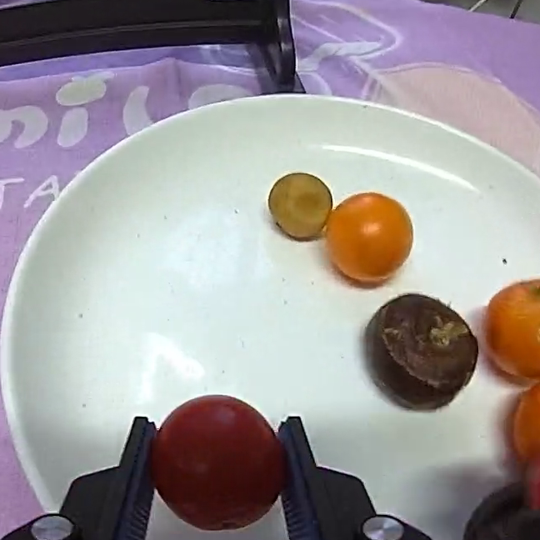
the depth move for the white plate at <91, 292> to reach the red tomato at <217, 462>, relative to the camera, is closer
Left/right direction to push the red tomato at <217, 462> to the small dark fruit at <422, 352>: right.
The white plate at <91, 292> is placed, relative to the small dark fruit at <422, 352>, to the left in this shot.
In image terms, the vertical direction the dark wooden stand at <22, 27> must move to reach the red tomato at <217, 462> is down.
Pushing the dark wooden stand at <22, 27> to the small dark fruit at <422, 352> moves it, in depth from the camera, closer
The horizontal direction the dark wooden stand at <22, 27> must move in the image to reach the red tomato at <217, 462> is right.
